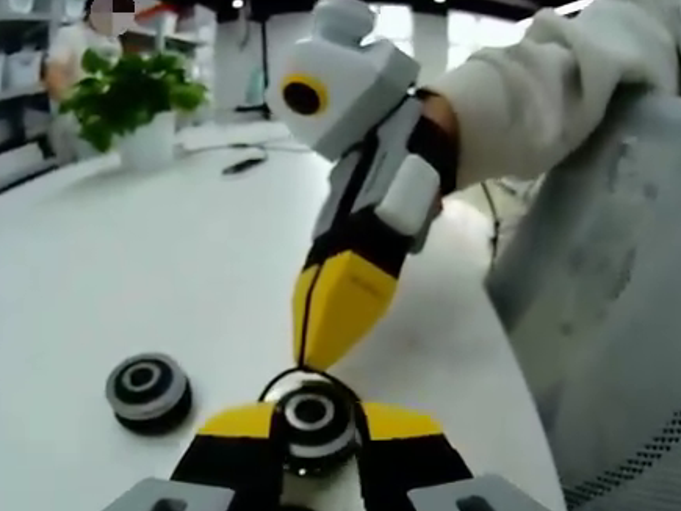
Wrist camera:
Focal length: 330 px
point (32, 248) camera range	28.6 centimetres
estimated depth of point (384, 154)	15.4 centimetres
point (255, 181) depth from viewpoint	52.0 centimetres
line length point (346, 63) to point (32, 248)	42.5 centimetres
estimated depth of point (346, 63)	14.8 centimetres
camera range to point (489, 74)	17.8 centimetres
